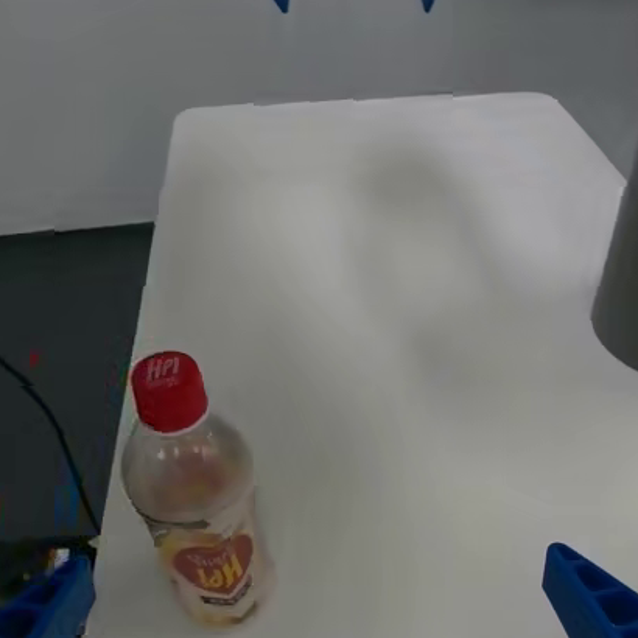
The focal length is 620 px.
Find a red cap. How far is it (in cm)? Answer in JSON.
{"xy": [164, 391], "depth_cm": 26.0}
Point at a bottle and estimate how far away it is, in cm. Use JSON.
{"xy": [195, 484], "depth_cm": 29.0}
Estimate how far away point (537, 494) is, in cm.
47.3
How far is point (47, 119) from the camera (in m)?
1.76
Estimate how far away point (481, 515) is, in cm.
46.0
